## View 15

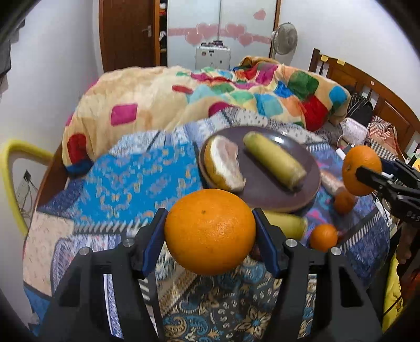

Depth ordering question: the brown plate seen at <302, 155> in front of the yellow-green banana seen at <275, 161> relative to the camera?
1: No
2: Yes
1
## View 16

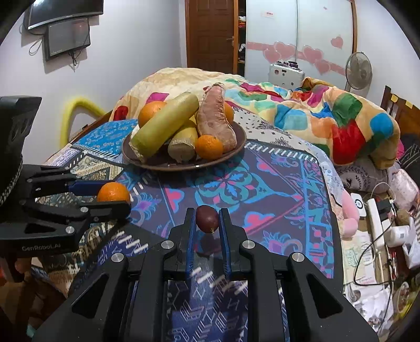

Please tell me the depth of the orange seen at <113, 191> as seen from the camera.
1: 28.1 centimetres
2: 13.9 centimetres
2
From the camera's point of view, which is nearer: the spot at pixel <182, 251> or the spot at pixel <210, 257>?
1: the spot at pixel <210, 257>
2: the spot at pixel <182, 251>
2
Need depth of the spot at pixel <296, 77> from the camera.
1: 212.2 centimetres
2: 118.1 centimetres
2
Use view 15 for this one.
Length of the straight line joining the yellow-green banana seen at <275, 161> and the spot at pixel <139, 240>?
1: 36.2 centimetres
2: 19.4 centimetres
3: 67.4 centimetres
2
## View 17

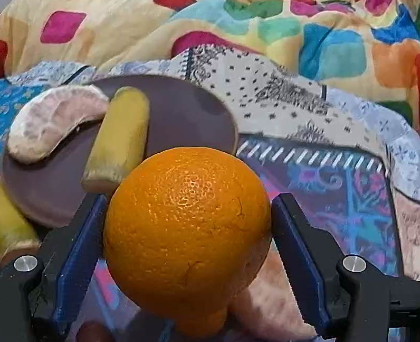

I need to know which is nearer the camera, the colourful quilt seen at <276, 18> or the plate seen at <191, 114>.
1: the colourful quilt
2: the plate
2
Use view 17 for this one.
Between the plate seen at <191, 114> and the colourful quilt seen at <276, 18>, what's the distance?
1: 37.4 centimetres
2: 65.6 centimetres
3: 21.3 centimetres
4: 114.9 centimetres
1
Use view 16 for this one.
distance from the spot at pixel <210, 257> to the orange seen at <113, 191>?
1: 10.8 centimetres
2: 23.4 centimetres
1
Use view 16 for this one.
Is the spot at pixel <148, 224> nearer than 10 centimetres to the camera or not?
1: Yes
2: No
2
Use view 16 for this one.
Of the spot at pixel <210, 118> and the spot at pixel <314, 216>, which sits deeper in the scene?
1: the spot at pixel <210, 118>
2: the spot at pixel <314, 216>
1
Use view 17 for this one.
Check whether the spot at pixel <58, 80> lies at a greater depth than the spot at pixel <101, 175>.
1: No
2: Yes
2
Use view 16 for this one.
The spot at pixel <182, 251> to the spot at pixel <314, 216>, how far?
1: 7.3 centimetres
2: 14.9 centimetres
2
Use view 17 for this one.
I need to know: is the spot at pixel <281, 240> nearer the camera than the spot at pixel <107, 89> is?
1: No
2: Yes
2
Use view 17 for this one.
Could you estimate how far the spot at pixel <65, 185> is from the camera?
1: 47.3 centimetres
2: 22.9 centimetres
2
